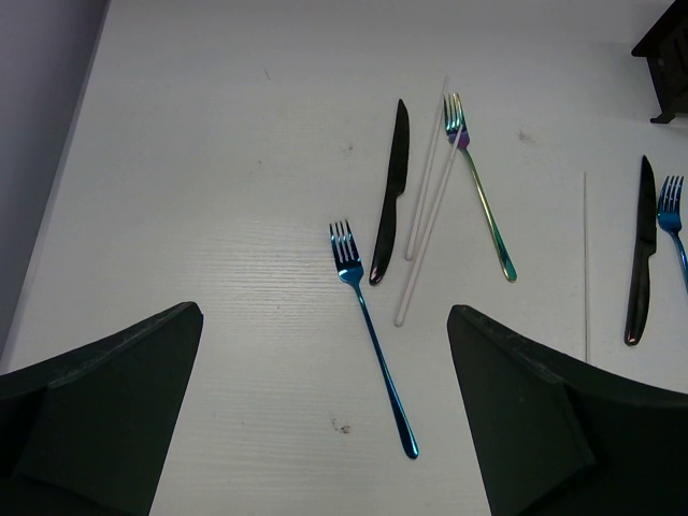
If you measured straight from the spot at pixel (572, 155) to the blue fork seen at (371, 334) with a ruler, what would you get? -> 297mm
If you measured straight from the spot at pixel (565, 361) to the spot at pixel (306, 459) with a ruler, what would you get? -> 292mm
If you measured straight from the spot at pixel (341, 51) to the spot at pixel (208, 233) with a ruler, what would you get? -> 265mm
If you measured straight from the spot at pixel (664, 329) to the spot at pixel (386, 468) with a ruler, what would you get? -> 292mm
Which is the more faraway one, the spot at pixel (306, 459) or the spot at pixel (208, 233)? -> The spot at pixel (208, 233)
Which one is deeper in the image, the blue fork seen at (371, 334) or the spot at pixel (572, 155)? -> The spot at pixel (572, 155)
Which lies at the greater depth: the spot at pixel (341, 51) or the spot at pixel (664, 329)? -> The spot at pixel (341, 51)
